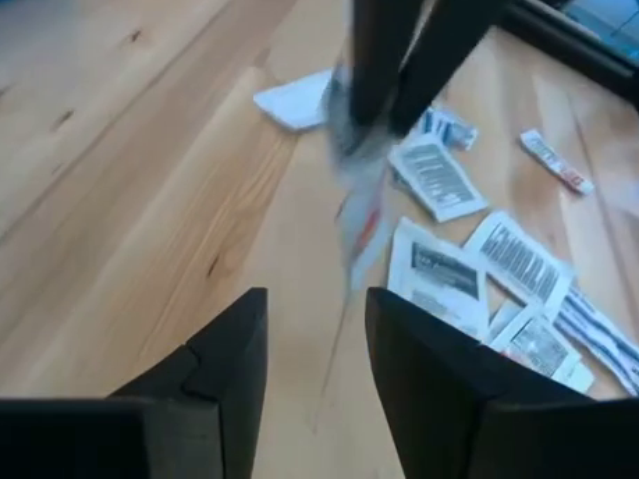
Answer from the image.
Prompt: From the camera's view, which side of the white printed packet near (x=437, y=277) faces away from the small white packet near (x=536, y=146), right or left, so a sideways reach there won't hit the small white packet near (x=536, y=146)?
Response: left

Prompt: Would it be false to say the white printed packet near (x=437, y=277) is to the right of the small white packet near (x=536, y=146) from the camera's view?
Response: yes

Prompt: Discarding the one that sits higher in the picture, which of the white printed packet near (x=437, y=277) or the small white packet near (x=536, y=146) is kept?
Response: the white printed packet

